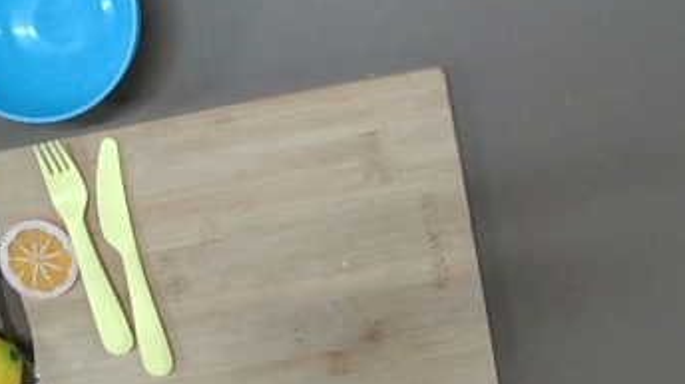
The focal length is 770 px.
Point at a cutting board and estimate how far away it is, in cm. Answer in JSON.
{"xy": [279, 269], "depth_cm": 54.1}
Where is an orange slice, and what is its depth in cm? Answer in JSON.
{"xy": [36, 259], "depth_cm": 54.2}
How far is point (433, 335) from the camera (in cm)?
54.7
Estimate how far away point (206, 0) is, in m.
0.525
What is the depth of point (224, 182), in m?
0.532
